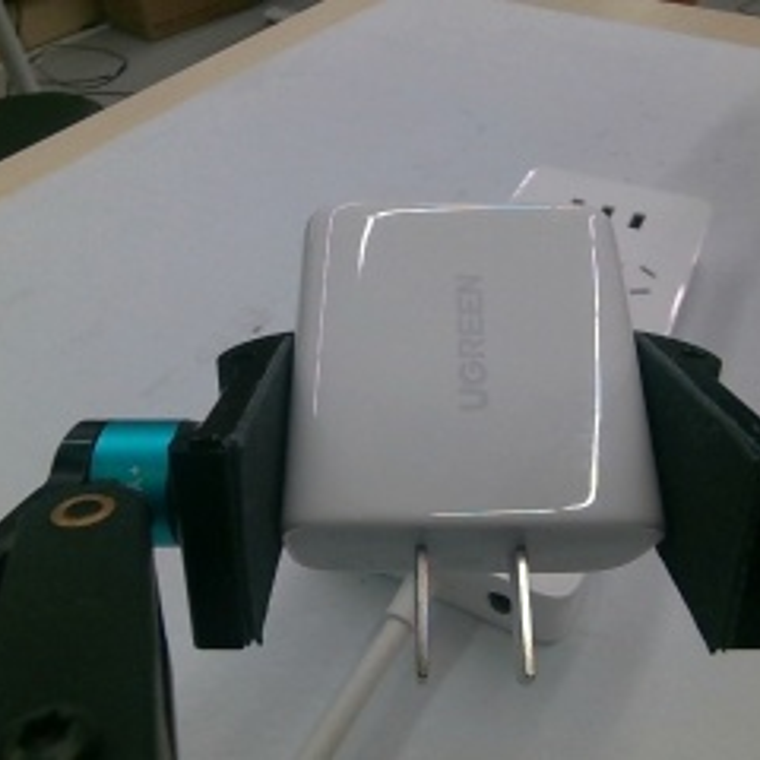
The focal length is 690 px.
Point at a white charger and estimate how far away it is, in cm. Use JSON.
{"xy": [470, 467], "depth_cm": 8.7}
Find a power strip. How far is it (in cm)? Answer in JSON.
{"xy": [663, 220], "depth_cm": 30.5}
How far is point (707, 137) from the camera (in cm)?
41.4
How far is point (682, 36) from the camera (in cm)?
52.1
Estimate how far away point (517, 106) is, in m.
0.453
